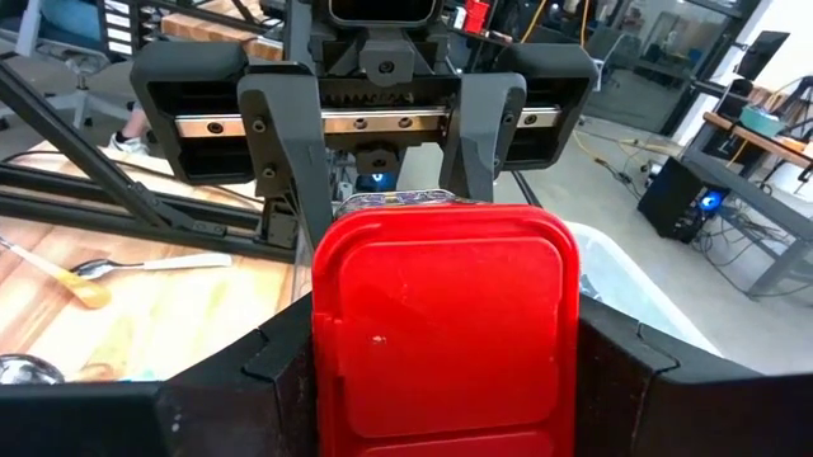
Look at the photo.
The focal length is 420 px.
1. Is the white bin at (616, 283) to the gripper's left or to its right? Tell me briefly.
Right!
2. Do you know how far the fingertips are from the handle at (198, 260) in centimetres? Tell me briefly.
Estimated at 43.3 cm.
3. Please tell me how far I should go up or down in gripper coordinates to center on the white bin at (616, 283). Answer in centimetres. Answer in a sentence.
It's 15.7 cm down in the gripper's frame.
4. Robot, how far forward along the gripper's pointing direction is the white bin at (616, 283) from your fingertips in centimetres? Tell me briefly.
About 29.5 cm.
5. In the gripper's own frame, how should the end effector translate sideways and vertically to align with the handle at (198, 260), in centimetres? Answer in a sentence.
Move the gripper 24.3 cm left and 14.5 cm down.
